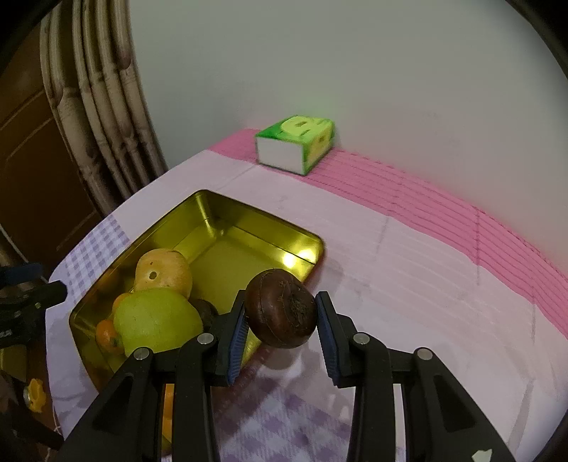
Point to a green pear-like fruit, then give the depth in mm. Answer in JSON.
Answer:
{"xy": [154, 322], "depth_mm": 115}

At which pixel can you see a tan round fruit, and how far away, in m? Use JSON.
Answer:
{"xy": [161, 272], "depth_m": 0.178}

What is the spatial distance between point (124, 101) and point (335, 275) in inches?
43.94

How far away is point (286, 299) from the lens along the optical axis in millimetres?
98

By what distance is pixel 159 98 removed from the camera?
64.6cm

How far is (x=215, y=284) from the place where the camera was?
0.221 meters

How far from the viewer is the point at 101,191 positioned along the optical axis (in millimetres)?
754

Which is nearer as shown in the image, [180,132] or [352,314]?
[352,314]

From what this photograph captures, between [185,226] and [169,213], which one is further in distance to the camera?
[185,226]

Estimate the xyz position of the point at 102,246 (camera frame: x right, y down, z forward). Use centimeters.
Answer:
(-29.4, 0.7, 26.6)

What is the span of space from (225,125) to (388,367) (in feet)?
2.162

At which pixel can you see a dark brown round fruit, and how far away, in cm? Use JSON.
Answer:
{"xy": [282, 311], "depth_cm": 9.4}

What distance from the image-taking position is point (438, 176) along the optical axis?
0.999 ft

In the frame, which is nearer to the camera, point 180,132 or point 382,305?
point 382,305

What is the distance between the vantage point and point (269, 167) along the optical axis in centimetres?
36.8

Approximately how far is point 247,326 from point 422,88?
0.390 meters

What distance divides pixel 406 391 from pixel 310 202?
0.268m

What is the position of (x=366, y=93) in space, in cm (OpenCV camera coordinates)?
(14.6, -25.6, 29.5)

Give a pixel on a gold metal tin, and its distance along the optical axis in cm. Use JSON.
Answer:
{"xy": [227, 213], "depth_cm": 25.8}

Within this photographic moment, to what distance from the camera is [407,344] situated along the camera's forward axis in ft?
0.538

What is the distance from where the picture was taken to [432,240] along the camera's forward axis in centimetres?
24.2
